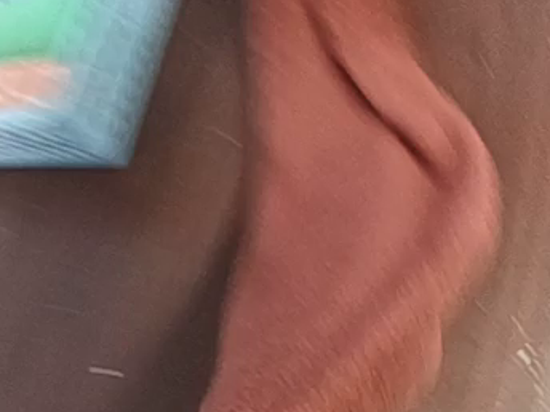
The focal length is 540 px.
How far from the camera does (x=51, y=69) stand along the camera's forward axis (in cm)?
32.4

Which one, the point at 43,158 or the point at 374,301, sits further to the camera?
the point at 43,158

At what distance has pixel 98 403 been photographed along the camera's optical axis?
29.0cm

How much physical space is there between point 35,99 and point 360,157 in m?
0.206

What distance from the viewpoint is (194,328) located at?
296 mm

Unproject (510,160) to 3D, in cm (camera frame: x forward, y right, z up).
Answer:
(29.0, 13.6, 2.7)

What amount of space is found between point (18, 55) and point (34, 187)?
0.100 metres

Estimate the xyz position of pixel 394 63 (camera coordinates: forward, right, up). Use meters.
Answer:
(0.312, 0.072, 0.086)

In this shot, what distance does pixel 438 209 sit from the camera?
0.899ft

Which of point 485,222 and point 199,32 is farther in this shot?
point 199,32

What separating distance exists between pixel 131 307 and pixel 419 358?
0.556ft

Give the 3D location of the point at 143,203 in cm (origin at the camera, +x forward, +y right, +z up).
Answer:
(34.0, -8.5, 0.2)

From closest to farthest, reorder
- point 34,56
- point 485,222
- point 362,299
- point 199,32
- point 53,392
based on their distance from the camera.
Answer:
point 362,299 → point 485,222 → point 53,392 → point 34,56 → point 199,32

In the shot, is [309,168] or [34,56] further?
[34,56]

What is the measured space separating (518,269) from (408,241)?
0.065 metres

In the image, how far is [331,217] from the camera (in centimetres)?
26.3

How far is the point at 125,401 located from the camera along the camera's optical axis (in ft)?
0.939

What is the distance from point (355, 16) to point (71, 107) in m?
0.178

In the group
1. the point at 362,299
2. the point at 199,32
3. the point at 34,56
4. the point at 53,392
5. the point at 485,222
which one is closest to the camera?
the point at 362,299

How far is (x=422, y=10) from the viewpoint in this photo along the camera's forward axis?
0.349 metres

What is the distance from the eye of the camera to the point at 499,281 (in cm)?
26.4

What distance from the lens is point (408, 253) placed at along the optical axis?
0.839 feet

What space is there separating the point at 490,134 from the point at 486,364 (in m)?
0.132
